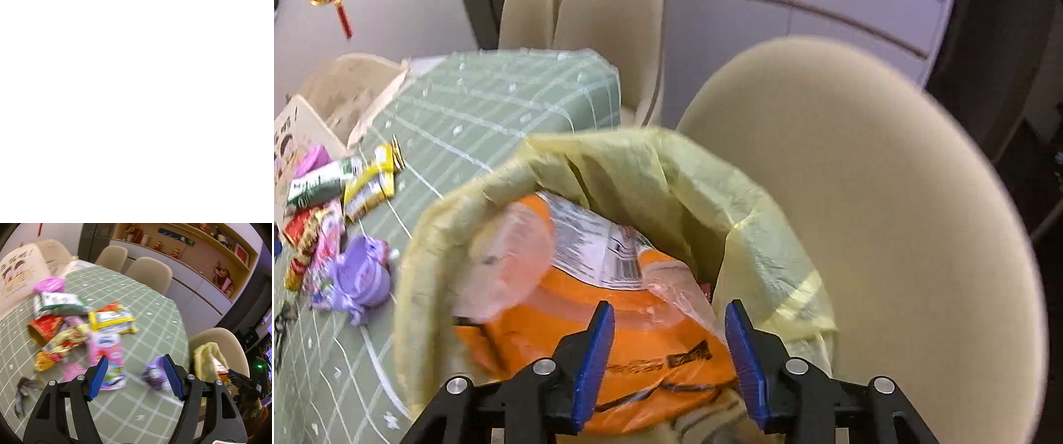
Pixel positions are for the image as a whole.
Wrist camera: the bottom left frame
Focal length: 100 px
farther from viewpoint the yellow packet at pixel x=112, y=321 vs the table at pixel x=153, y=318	The table
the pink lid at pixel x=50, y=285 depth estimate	0.173 m
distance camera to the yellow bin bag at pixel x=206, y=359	0.233 m
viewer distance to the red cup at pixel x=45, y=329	0.146 m
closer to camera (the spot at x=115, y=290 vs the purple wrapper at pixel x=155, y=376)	The purple wrapper at pixel x=155, y=376
